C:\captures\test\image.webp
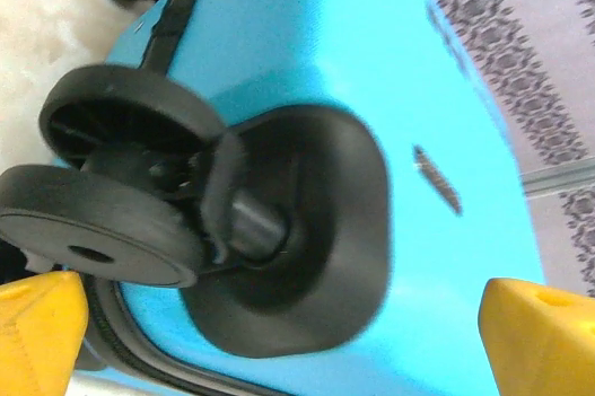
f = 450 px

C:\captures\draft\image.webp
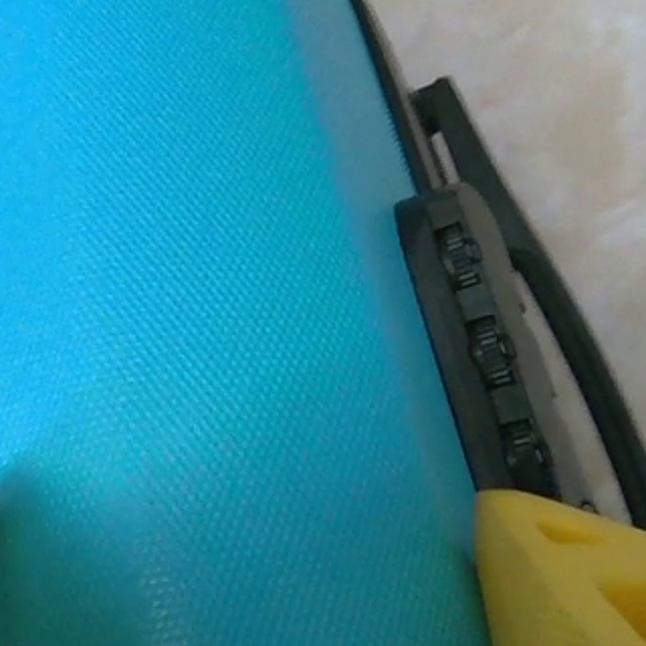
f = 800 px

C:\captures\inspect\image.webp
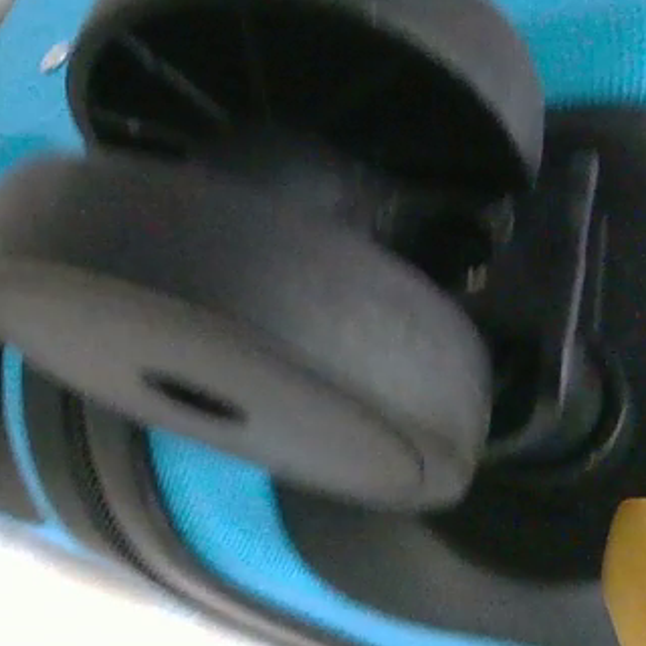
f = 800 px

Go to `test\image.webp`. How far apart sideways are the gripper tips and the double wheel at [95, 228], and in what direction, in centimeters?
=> 4.4 centimeters left
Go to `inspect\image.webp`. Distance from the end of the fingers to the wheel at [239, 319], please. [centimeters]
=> 4.2 centimeters
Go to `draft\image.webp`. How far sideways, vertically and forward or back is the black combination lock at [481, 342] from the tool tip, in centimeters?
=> 3.7 centimeters right, then 0.7 centimeters up, then 3.1 centimeters forward
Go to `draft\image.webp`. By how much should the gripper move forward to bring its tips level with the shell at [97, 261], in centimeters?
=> 2.6 centimeters
